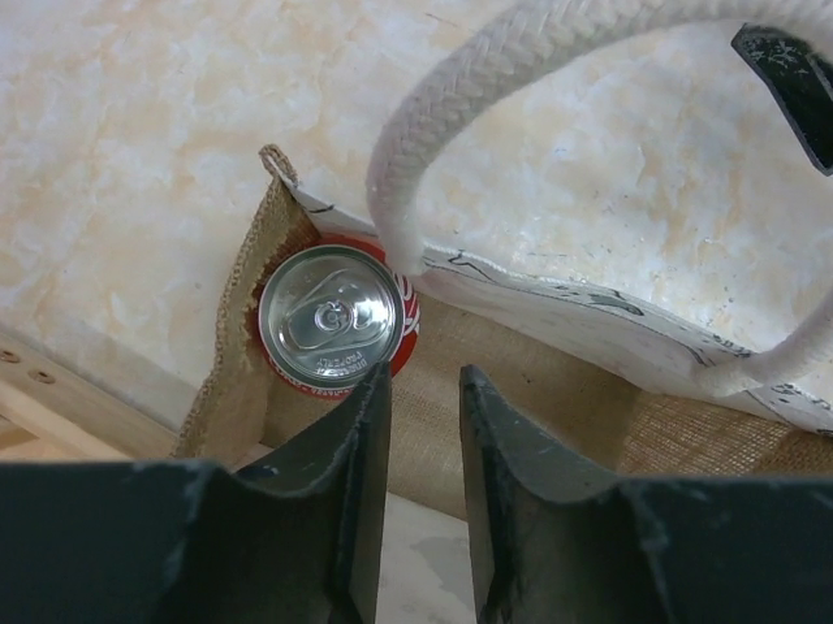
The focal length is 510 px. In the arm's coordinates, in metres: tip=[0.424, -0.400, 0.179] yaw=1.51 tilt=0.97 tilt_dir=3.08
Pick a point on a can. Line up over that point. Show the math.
Can: pixel (336, 312)
Spot straight below the gripper: (430, 370)
Offset right in the picture: about -0.032 m
Offset up in the picture: about 0.023 m
Picture right, in the arm's axes = (cos(yaw), sin(yaw)) = (cos(1.51), sin(1.51)) = (0.061, 0.998)
Picture up, in the arm's axes = (-sin(yaw), cos(yaw)) = (-0.998, 0.061)
Move = offset right * picture right + offset up * picture up = -0.032 * (0.061, 0.998) + 0.023 * (-0.998, 0.061) = (-0.025, -0.031) m
Goal = tip + move = (0.424, -0.400) + (-0.025, -0.031) = (0.399, -0.431) m
Distance to move = sqrt((-0.025)^2 + (-0.031)^2) = 0.040 m
Already lined up (within 0.02 m)? 0.040 >= 0.02, so no
